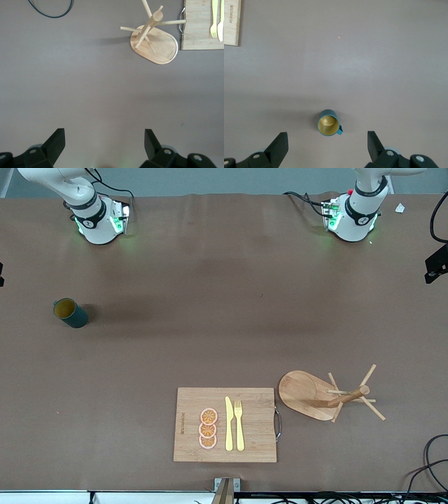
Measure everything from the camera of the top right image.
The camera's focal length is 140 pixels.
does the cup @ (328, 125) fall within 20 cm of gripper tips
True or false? false
